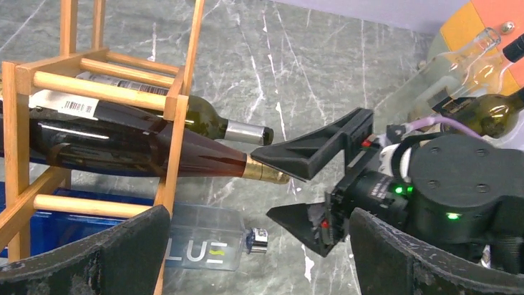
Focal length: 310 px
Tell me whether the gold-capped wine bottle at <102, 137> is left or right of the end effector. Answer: I'm going with left.
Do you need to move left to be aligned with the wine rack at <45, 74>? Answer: Yes
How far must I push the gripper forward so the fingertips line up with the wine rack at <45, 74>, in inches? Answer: I'd say 5 in.
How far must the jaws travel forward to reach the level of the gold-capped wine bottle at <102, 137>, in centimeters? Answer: 13 cm more.
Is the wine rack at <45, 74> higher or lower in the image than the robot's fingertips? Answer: In the image, the wine rack at <45, 74> appears higher than the robot's fingertips.
